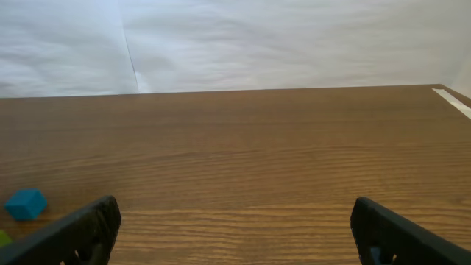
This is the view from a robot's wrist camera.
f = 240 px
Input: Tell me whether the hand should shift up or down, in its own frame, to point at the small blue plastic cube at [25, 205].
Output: down
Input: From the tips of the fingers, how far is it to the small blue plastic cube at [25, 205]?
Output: 33.2 cm
